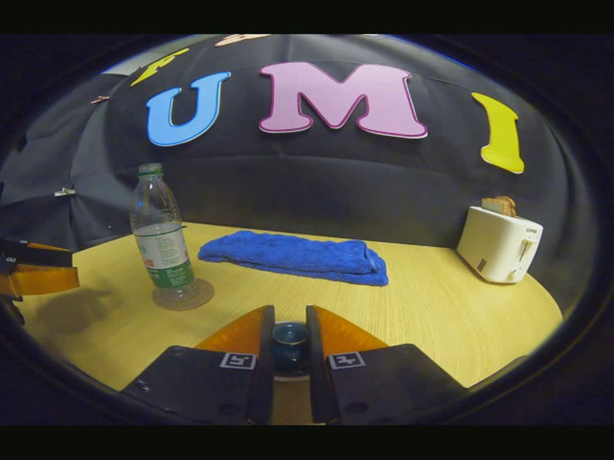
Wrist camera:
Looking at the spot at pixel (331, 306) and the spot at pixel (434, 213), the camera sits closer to the spot at pixel (331, 306).
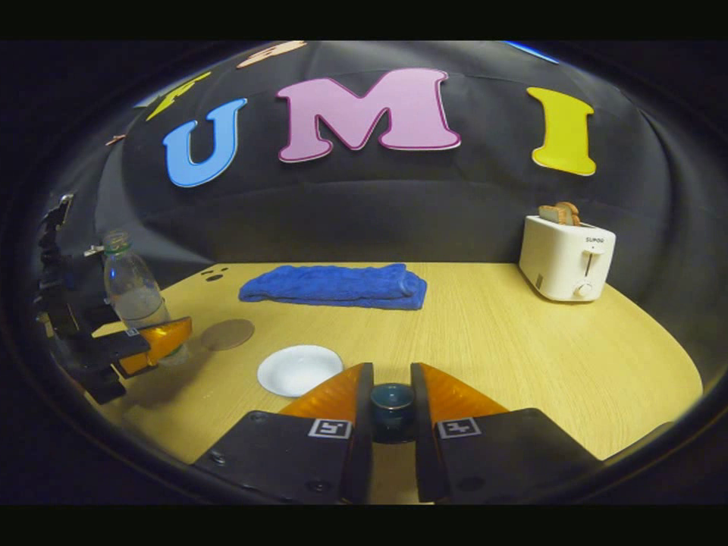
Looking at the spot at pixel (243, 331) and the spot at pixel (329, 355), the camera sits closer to the spot at pixel (329, 355).
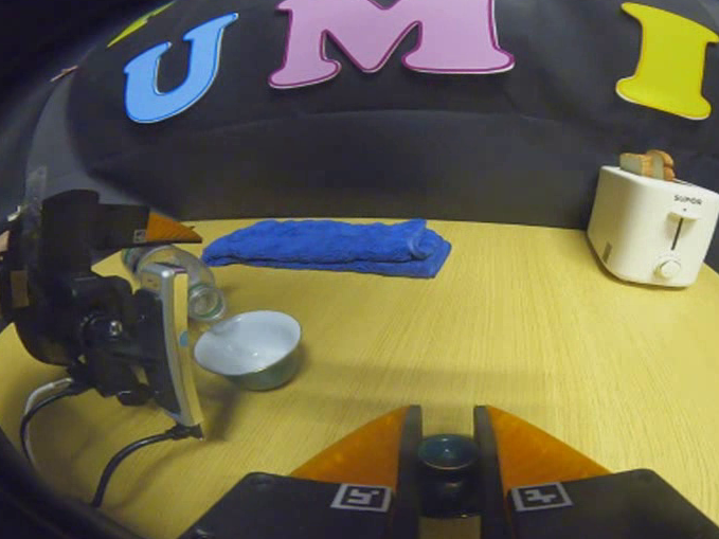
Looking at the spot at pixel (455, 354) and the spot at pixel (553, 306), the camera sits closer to the spot at pixel (455, 354).
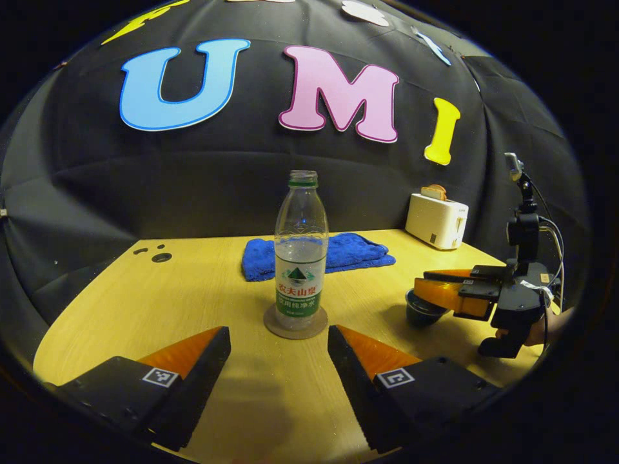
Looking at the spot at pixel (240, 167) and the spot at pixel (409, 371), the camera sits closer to the spot at pixel (409, 371).
